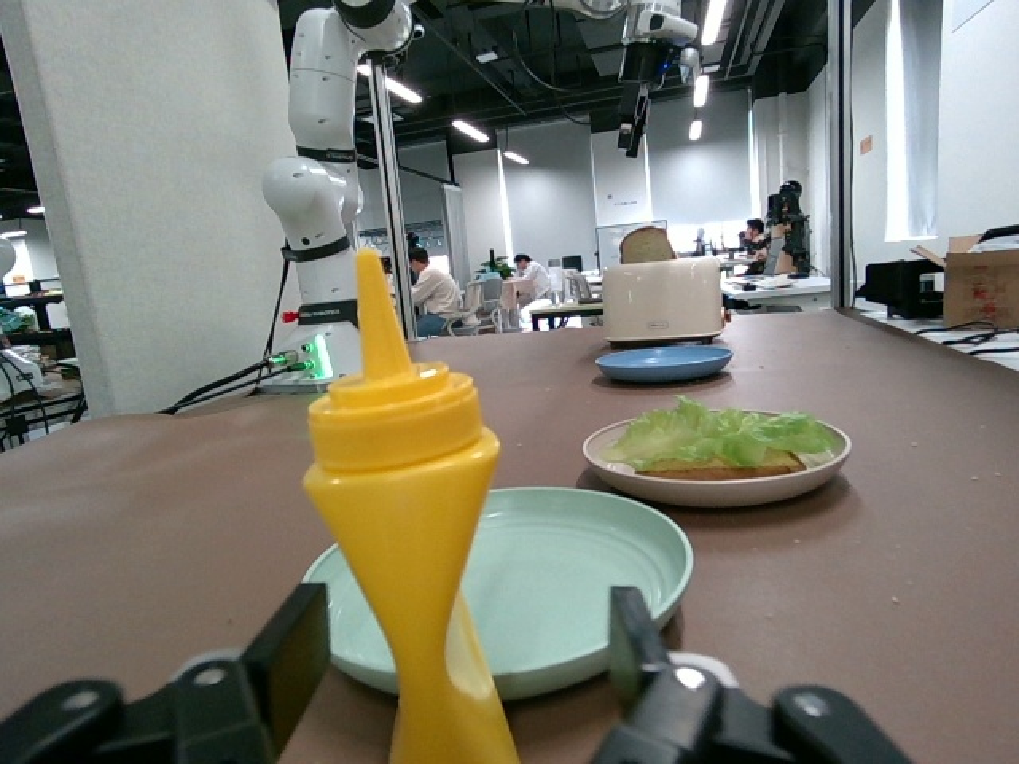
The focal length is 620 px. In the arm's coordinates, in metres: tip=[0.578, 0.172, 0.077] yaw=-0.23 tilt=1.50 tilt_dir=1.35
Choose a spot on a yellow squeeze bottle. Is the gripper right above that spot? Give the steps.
Yellow squeeze bottle: at (398, 478)
Spot straight below the gripper: (474, 618)
Error right in the image ≈ -0.007 m
Error up in the image ≈ -0.032 m (measured in the arm's xy plane; from this camera angle, the point appears above the landing spot)
Image right, in the arm's axes = (cos(yaw), sin(yaw)) = (cos(-0.23), sin(-0.23)) = (0.974, -0.228)
Image up, in the arm's axes = (-sin(yaw), cos(yaw)) = (0.228, 0.974)
Move = error right * image right + error up * image up = -0.007 * (0.974, -0.228) + (-0.032) * (0.228, 0.974) = (-0.014, -0.030) m
Target = tip + move = (0.578, 0.172) + (-0.014, -0.030) = (0.564, 0.142) m
Distance to move = sqrt((-0.014)^2 + (-0.030)^2) = 0.033 m
Lined up (within 0.02 m)? 0.033 >= 0.02, so no
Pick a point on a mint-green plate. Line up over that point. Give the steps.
Mint-green plate: at (550, 553)
Spot straight below the gripper: (474, 618)
Error right in the image ≈ 0.026 m
Error up in the image ≈ 0.188 m
Image right, in the arm's axes = (cos(yaw), sin(yaw)) = (cos(-0.23), sin(-0.23)) = (0.974, -0.228)
Image up, in the arm's axes = (-sin(yaw), cos(yaw)) = (0.228, 0.974)
Move = error right * image right + error up * image up = 0.026 * (0.974, -0.228) + 0.188 * (0.228, 0.974) = (0.068, 0.177) m
Target = tip + move = (0.578, 0.172) + (0.068, 0.177) = (0.646, 0.349) m
Distance to move = sqrt(0.068^2 + 0.177^2) = 0.190 m
Lined up already (within 0.02 m)? 0.190 >= 0.02, so no
